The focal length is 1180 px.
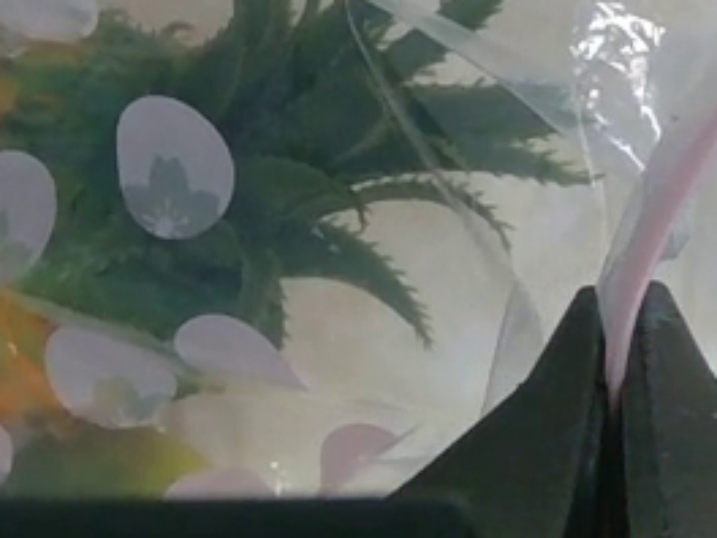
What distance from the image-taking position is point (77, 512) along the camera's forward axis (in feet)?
0.120

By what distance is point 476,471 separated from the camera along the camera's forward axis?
8.8 centimetres

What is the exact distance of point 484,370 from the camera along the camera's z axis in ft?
1.212

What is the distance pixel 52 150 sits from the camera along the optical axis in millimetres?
315

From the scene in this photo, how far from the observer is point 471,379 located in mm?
369
